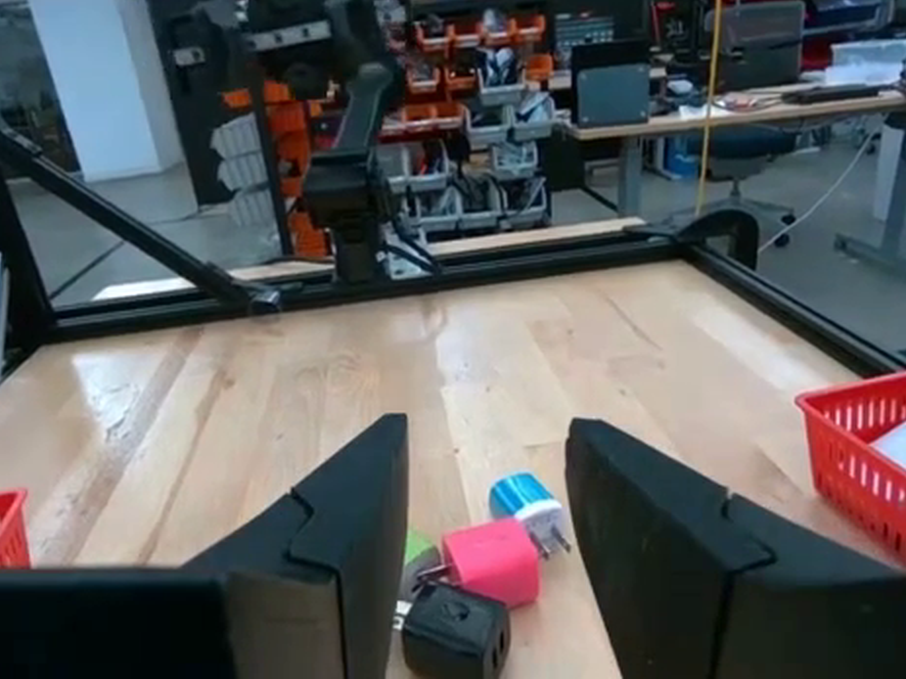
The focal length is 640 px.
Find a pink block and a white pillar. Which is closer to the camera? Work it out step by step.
Pink block: at (488, 550), depth ≈ 29.9 cm
White pillar: at (89, 6), depth ≈ 412.2 cm
Depths: 29.9 < 412.2
Closer: pink block
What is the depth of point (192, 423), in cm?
48.6
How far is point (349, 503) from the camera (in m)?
0.07
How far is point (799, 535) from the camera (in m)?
0.07
